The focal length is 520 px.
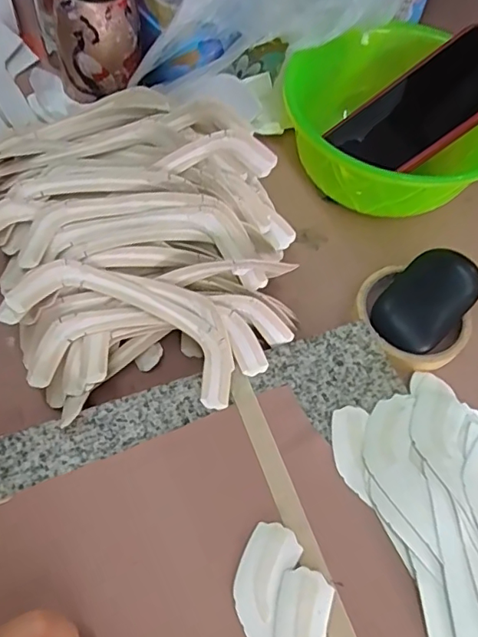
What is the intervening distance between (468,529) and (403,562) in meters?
0.041

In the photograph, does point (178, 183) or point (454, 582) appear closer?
point (454, 582)

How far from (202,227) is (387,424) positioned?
0.589 ft

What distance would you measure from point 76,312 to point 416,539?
0.256m

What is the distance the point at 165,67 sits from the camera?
48.1 centimetres

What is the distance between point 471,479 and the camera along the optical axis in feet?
1.016

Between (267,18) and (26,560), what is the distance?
1.455ft

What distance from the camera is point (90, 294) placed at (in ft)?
1.172

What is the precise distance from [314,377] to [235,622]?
6.40 inches

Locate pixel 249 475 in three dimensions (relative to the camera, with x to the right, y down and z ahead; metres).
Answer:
(0.006, 0.097, 0.315)

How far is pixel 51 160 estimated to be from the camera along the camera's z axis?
0.388m

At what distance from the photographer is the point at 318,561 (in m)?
0.292

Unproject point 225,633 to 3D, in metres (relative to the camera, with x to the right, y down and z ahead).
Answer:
(-0.007, 0.172, 0.270)

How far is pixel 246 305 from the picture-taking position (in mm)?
354

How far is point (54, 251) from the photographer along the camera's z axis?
347 mm

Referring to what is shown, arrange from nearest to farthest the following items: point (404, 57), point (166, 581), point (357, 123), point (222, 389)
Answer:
point (166, 581)
point (222, 389)
point (404, 57)
point (357, 123)

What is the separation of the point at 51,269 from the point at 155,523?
17.5 cm

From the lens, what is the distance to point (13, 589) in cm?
27.2

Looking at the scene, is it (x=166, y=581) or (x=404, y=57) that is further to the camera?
(x=404, y=57)

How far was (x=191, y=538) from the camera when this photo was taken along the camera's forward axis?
0.294 m

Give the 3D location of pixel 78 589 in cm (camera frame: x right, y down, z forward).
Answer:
(-8.9, 15.1, 27.3)

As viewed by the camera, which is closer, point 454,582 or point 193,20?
point 454,582

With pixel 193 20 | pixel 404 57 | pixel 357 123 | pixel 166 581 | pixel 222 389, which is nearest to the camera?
pixel 166 581
